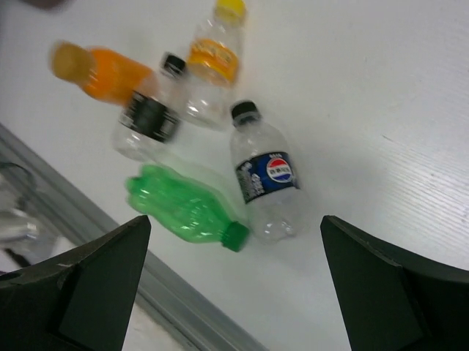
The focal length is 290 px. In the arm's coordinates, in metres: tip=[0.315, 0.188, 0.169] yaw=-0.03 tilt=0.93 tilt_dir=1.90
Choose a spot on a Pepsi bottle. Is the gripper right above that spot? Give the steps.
Pepsi bottle: at (277, 204)
Where the gripper would land: (295, 203)
Offset right in the picture ≈ -0.015 m
Offset up in the picture ≈ 0.000 m
Picture right, in the arm's axes = (cos(yaw), sin(yaw)) = (cos(-0.03), sin(-0.03)) = (1.000, -0.030)
Picture up, in the arm's axes = (-sin(yaw), cos(yaw)) = (0.030, 1.000)
Move = offset right · picture right + offset up · picture up = -0.015 · (1.000, -0.030) + 0.000 · (0.030, 1.000) = (-0.015, 0.000) m
New position = tip + move = (0.315, 0.188) + (-0.015, 0.000) = (0.300, 0.188) m
Length of the move = √((-0.015)² + 0.000²) = 0.015 m
Lined up (within 0.02 m)? 0.015 < 0.02, so yes
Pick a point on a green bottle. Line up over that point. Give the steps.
Green bottle: at (183, 204)
Where the gripper would land: (295, 203)
Offset right in the picture ≈ -0.124 m
Offset up in the picture ≈ -0.005 m
Picture right, in the arm's axes = (cos(yaw), sin(yaw)) = (cos(-0.03), sin(-0.03)) = (1.000, -0.030)
Picture up, in the arm's axes = (-sin(yaw), cos(yaw)) = (0.030, 1.000)
Move = offset right · picture right + offset up · picture up = -0.124 · (1.000, -0.030) + (-0.005) · (0.030, 1.000) = (-0.124, -0.001) m
New position = tip + move = (0.315, 0.188) + (-0.124, -0.001) = (0.191, 0.187) m
Length of the move = √((-0.124)² + (-0.001)²) = 0.124 m
Lined up already (within 0.02 m)? 0.124 ≥ 0.02, so no
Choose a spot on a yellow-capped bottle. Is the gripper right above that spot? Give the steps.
Yellow-capped bottle: at (214, 58)
Where the gripper would land: (295, 203)
Offset right in the picture ≈ -0.080 m
Offset up in the picture ≈ 0.148 m
Picture right, in the arm's axes = (cos(yaw), sin(yaw)) = (cos(-0.03), sin(-0.03)) = (1.000, -0.030)
Picture up, in the arm's axes = (-sin(yaw), cos(yaw)) = (0.030, 1.000)
Move = offset right · picture right + offset up · picture up = -0.080 · (1.000, -0.030) + 0.148 · (0.030, 1.000) = (-0.076, 0.150) m
New position = tip + move = (0.315, 0.188) + (-0.076, 0.150) = (0.239, 0.338) m
Length of the move = √((-0.076)² + 0.150²) = 0.168 m
Lined up (within 0.02 m)? 0.168 ≥ 0.02, so no
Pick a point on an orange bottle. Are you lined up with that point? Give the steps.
Orange bottle: at (106, 74)
Where the gripper would land: (295, 203)
Offset right in the picture ≈ -0.203 m
Offset up in the picture ≈ 0.141 m
Picture right, in the arm's axes = (cos(yaw), sin(yaw)) = (cos(-0.03), sin(-0.03)) = (1.000, -0.030)
Picture up, in the arm's axes = (-sin(yaw), cos(yaw)) = (0.030, 1.000)
Move = offset right · picture right + offset up · picture up = -0.203 · (1.000, -0.030) + 0.141 · (0.030, 1.000) = (-0.199, 0.147) m
New position = tip + move = (0.315, 0.188) + (-0.199, 0.147) = (0.116, 0.335) m
Length of the move = √((-0.199)² + 0.147²) = 0.247 m
Lined up (within 0.02 m)? 0.247 ≥ 0.02, so no
